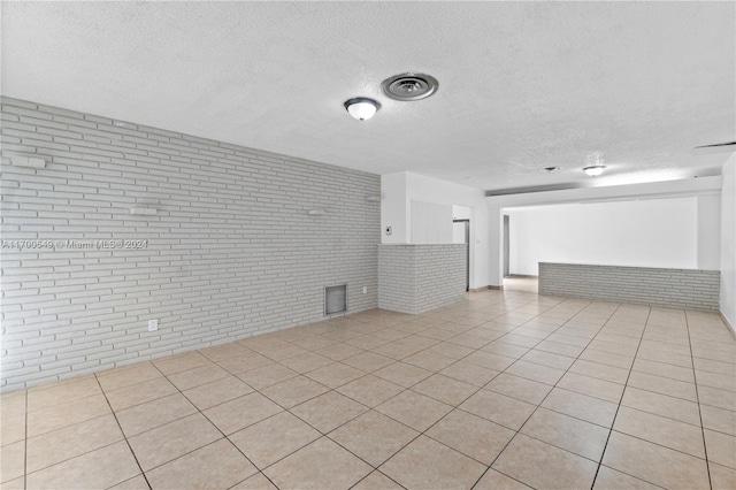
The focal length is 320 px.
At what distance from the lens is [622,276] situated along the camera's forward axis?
6.96m

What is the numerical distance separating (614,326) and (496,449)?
14.1ft

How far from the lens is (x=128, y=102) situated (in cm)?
309

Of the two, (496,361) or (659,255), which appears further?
(659,255)

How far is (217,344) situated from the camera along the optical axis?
168 inches

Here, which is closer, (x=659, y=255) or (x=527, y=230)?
(x=659, y=255)

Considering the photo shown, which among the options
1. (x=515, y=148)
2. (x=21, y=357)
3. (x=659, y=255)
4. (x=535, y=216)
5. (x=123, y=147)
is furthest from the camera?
(x=535, y=216)

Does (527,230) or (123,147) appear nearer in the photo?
(123,147)

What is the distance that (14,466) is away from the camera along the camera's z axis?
2.01 metres

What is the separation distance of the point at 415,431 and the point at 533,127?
134 inches

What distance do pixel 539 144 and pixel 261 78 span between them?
3664 mm

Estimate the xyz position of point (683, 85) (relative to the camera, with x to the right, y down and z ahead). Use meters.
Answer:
(2.62, -1.32, 2.69)

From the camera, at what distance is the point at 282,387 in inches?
120

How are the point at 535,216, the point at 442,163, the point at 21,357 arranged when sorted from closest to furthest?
the point at 21,357, the point at 442,163, the point at 535,216

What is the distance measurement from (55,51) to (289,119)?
1.82 meters

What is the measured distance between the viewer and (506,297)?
7.70 metres

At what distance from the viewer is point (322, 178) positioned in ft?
18.1

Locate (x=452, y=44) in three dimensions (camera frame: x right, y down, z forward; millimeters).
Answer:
(556, -1319, 2129)

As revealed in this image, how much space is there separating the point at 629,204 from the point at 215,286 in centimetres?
950

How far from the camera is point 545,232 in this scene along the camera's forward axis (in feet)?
33.7

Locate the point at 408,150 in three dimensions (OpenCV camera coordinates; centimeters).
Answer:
(59, -138, 470)

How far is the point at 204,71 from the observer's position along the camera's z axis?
99.0 inches

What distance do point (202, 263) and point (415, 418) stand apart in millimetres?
3165
